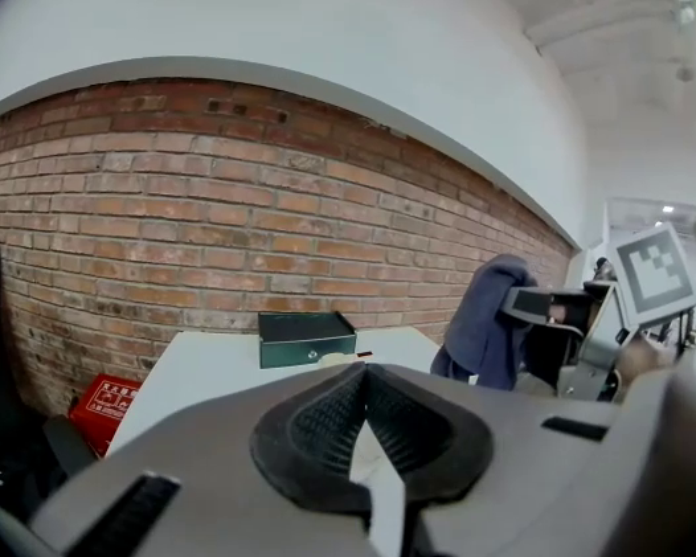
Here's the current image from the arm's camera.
Seen from the camera, of the box seen at (304, 336) and the cloth seen at (483, 318) the further one is the box.
In camera coordinates, the point at (353, 171) has a depth of 55.4 cm.
The segment joining the box seen at (304, 336) and the cloth seen at (483, 318) has a length of 40.6 cm.
